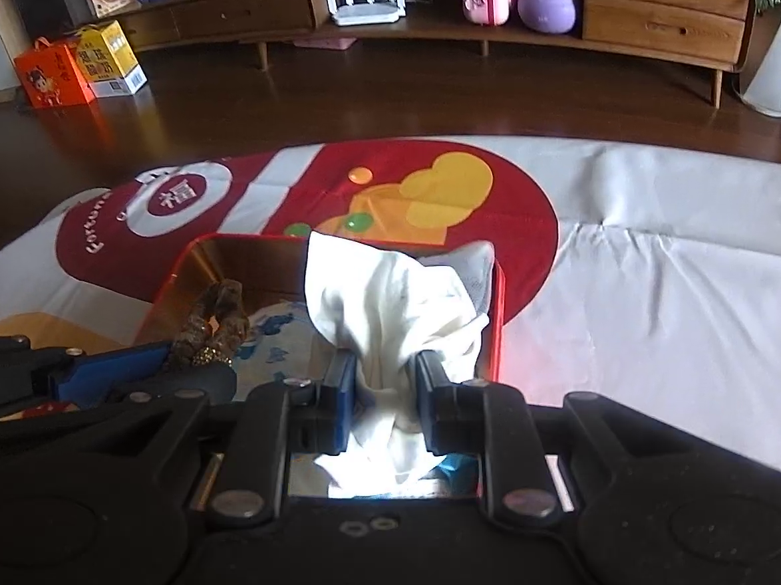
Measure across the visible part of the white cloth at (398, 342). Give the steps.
Actual size ≈ 7.1 cm
Edges: (392, 251), (409, 483)
Size in pixels = sqrt((409 - 392)^2 + (483 - 251)^2) = 233 px
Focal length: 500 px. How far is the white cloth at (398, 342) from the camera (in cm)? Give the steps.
Distance from the camera = focal length * actual size / size in pixels = 500 * 7.1 / 233 = 15.2 cm
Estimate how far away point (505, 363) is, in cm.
27.1
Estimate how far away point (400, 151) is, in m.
0.424
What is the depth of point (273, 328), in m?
0.260
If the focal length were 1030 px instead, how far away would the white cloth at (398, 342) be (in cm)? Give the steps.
Distance from the camera = focal length * actual size / size in pixels = 1030 * 7.1 / 233 = 31.4 cm
